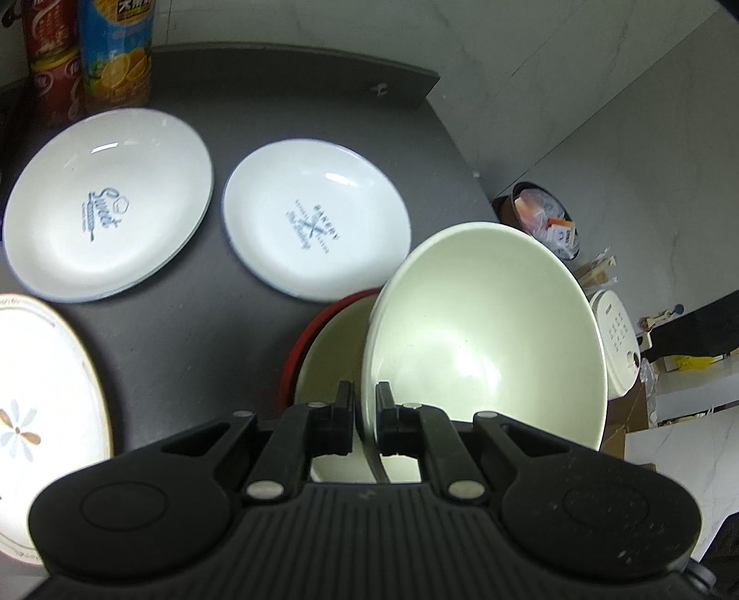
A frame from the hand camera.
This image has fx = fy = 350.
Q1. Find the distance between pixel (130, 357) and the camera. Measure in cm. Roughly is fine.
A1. Somewhere near 21 cm.

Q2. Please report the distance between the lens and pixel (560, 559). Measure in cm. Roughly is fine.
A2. I'd say 4 cm.

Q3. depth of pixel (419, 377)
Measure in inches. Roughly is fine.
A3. Somewhere near 7 in.

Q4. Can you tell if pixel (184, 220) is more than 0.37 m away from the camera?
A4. no

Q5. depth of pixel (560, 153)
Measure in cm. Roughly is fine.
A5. It's roughly 79 cm from the lens.

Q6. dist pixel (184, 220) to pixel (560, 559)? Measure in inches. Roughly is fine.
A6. Estimated: 11 in.

